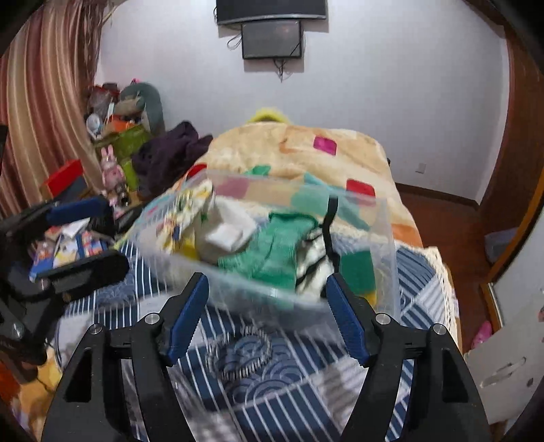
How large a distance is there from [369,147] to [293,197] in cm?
60.7

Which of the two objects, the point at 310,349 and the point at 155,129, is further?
the point at 155,129

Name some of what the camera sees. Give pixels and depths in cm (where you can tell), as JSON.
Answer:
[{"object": "dark garment", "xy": [170, 153], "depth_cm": 67.2}, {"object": "dark hair tie", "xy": [241, 357]}, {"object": "white cloth", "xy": [224, 231], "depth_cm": 20.6}, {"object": "white cabinet", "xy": [510, 367]}]

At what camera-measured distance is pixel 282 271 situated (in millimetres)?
176

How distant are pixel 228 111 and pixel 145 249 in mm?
1521

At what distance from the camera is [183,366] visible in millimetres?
155

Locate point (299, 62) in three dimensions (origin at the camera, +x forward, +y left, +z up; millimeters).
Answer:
(1076, -224, 1090)

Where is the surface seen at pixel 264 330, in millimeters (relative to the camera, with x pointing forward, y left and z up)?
(187, 2, -101)

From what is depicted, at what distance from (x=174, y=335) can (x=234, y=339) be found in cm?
13.1

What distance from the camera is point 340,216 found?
0.261 meters

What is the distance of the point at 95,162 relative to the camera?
1.254 meters

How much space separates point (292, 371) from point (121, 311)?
0.202m

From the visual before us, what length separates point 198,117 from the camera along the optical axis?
1.454 meters

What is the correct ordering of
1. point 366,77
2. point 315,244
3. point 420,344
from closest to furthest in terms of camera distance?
point 420,344, point 315,244, point 366,77

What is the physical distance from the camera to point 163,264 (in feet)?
0.605

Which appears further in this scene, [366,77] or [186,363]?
[366,77]

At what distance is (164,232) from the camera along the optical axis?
0.195 meters

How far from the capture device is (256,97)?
129.6 centimetres
